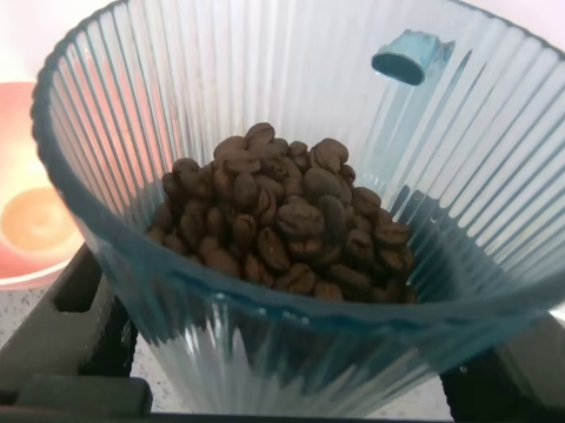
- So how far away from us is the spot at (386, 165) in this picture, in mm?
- 141 mm
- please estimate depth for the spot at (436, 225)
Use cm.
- 12.5 cm
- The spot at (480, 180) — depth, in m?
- 0.114 m
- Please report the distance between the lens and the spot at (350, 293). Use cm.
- 10.3 cm
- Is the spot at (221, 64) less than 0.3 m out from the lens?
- Yes
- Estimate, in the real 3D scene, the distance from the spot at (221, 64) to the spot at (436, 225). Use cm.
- 8.7 cm
